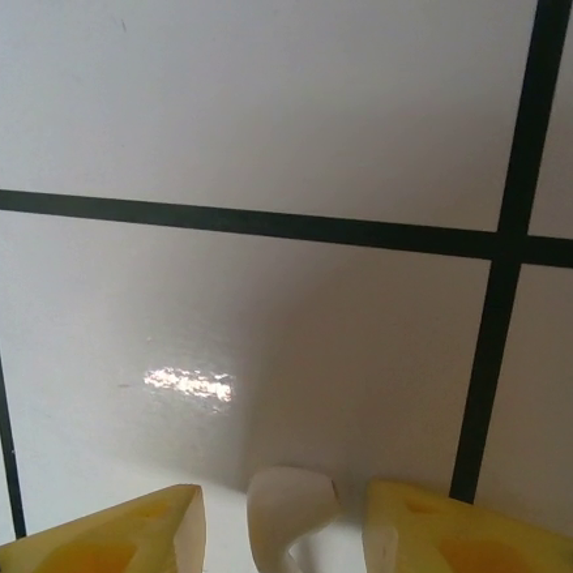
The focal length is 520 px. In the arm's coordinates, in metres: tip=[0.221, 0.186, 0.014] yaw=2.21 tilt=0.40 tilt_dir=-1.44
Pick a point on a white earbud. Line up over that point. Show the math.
White earbud: pixel (293, 516)
Spot straight below the gripper: (283, 509)
Gap right in the image ≈ 0.002 m
Gap up in the image ≈ 0.000 m
Image right, in the arm's axes = (cos(yaw), sin(yaw)) = (cos(2.21), sin(2.21)) = (-0.597, 0.803)
Image up, in the arm's axes = (-sin(yaw), cos(yaw)) = (-0.803, -0.597)
Move = gap right * image right + gap up * image up = 0.002 * (-0.597, 0.803) + 0.000 * (-0.803, -0.597) = (-0.001, 0.002) m
Goal = tip + move = (0.221, 0.186) + (-0.001, 0.002) = (0.220, 0.188) m
Distance to move = sqrt((-0.001)^2 + 0.002^2) = 0.002 m
Lined up to begin with (within 0.02 m)? 0.002 < 0.02, so yes
